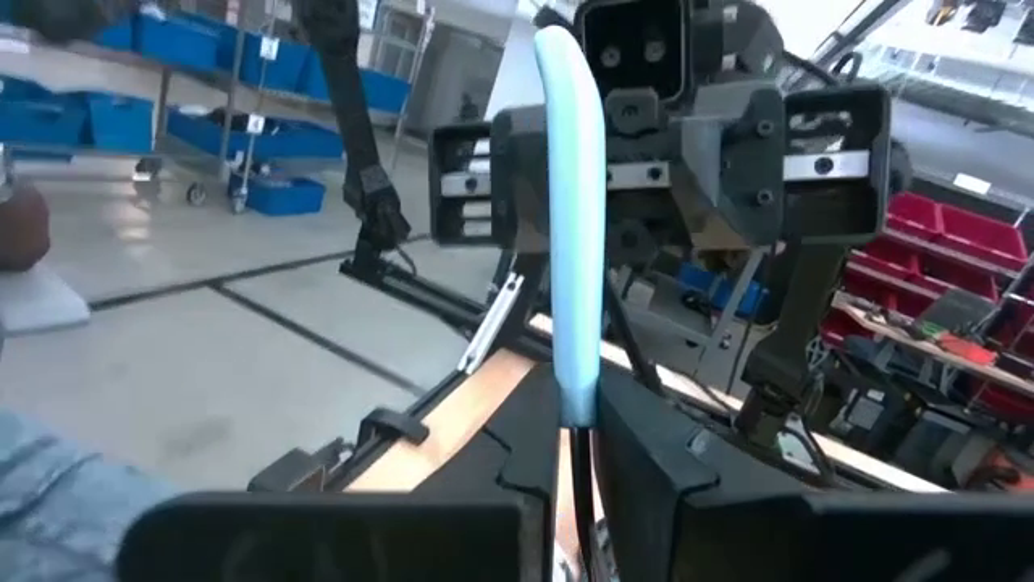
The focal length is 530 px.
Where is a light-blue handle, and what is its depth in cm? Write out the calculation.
Location: (571, 210)
Endpoints: (550, 228), (605, 224)
Apparent size = sqrt((605 - 550)**2 + (228 - 224)**2) = 55 px
Physical size ~ 1.0 cm
Distance from the camera = focal length * physical size / apparent size = 530 * 1.0 / 55 = 9.6 cm
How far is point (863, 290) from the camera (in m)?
3.603
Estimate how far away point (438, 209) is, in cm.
25.0
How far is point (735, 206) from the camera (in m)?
0.188
